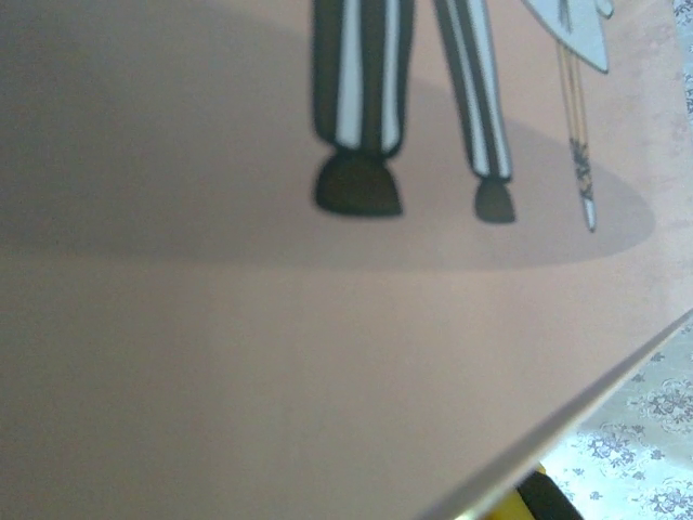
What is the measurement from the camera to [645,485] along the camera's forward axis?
19.70 inches

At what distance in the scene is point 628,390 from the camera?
503 millimetres

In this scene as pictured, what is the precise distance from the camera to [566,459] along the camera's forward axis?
0.522m

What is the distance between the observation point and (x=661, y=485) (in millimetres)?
496

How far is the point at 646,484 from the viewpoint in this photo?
0.500 m

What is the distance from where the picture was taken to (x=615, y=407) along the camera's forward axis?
508 mm

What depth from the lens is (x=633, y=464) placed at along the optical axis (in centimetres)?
50.4

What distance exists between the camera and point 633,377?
19.75 inches
